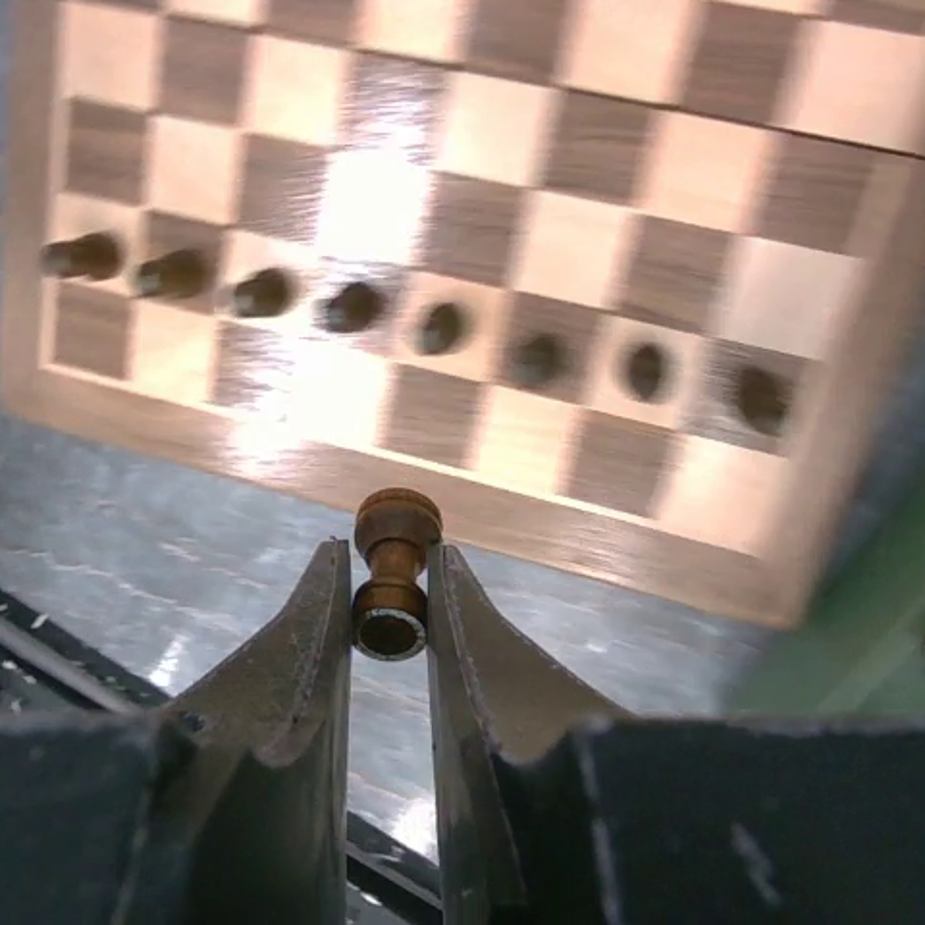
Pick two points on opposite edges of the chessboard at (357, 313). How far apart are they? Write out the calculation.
Actual size ≈ 29.4 cm
Opposite edges: (0, 313), (920, 313)
Size in pixels = 920 - 0 = 920 px
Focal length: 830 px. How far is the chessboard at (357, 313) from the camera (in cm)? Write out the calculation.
Distance = focal length · actual size / size in pixels = 830 · 29.4 / 920 = 26.5 cm
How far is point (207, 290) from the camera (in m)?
0.273
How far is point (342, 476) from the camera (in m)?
0.282
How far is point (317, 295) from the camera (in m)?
0.266
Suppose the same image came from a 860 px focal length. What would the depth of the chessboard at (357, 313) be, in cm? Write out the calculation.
Distance = focal length · actual size / size in pixels = 860 · 29.4 / 920 = 27.5 cm
